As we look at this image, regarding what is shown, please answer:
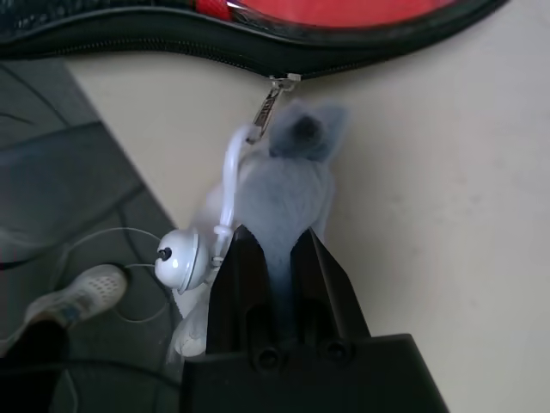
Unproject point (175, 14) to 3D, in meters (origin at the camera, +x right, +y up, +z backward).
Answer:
(-0.046, 0.094, -0.164)

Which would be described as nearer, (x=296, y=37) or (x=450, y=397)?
(x=296, y=37)

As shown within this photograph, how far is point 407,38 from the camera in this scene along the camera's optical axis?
0.173 m

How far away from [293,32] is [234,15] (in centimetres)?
3.0

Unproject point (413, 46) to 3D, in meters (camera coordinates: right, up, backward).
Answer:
(0.075, 0.083, -0.176)

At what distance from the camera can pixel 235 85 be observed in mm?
191

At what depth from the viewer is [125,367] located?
115.5cm

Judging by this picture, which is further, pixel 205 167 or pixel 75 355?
pixel 75 355

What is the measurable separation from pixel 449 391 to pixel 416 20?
246 millimetres

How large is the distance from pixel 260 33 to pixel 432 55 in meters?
0.093

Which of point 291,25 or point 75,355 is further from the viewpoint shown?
point 75,355

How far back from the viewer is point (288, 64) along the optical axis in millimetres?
177

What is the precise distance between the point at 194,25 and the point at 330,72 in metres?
0.073

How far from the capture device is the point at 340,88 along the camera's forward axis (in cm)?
18.1

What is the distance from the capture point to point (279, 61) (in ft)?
0.577

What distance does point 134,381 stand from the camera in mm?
1172

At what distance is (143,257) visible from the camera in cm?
107.0
